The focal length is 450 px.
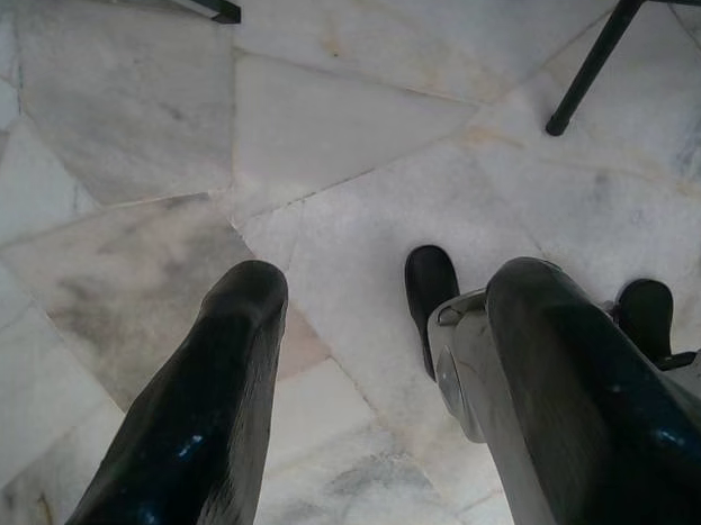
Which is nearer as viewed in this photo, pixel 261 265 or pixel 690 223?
pixel 261 265

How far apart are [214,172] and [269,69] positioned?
15.9 centimetres

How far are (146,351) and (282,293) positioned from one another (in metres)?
0.646

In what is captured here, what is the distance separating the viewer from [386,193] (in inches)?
24.54

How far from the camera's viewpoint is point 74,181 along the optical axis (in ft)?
2.138

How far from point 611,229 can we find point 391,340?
0.332m

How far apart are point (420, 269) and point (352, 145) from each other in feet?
0.624

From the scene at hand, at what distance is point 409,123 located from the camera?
0.615 m

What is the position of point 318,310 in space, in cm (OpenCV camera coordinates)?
(-4.2, 6.9, 63.9)

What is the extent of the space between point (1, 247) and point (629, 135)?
893mm

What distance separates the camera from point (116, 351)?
66.9 centimetres

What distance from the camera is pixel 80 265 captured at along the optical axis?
2.170ft

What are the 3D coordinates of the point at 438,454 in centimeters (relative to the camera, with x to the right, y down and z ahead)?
(12.4, 27.1, 63.7)

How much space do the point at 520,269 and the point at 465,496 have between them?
25.55 inches

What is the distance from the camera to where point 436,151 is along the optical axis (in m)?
0.615

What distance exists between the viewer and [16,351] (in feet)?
2.253

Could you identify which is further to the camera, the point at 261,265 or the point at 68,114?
the point at 68,114

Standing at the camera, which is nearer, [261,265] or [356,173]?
[261,265]

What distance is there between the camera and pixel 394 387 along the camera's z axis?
2.083 feet

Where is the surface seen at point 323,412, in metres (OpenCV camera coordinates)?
(-0.037, 0.213, 0.648)

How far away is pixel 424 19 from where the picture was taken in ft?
1.988
